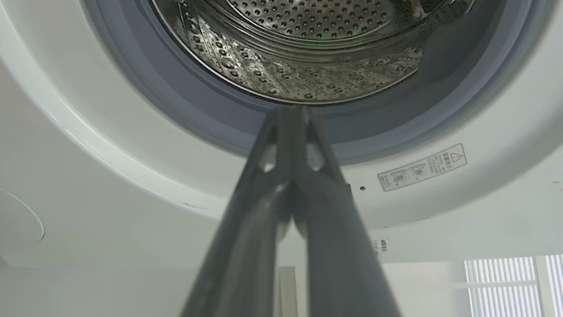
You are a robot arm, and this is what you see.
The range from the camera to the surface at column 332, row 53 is 30 inches.
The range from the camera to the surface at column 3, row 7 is 13 inches.
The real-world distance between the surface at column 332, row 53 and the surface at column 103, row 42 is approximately 19 inches.
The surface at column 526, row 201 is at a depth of 15 inches.
